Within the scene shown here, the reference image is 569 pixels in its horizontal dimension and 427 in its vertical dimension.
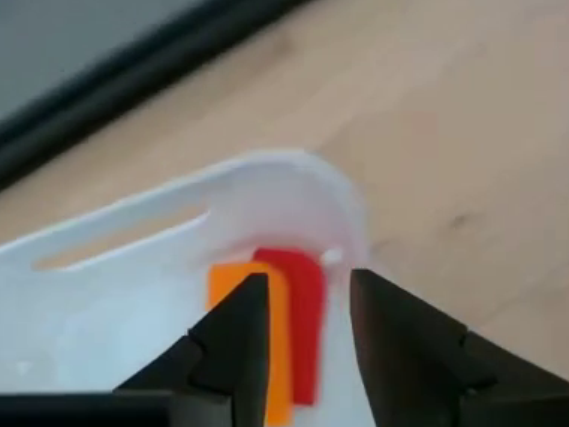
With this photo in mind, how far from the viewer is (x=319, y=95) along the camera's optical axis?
22.0 cm

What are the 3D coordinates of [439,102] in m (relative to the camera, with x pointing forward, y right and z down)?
(0.216, 0.068, -0.049)

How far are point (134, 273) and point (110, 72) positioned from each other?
3.49 inches

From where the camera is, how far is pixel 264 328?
0.280 feet

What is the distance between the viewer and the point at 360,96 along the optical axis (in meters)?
0.219

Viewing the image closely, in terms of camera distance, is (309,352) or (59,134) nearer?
(309,352)

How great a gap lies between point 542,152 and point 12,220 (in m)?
0.235

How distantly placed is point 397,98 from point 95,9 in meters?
1.269

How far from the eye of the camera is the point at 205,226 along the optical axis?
20.6 cm

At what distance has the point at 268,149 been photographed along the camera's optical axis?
215mm

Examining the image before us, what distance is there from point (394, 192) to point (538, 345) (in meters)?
0.080

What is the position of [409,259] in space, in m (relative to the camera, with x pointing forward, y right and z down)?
(0.200, 0.050, 0.019)

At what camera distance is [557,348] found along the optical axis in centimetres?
18.9

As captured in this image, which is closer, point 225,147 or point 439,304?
point 439,304

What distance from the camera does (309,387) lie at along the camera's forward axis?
186mm

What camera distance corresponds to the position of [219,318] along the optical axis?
8.0cm
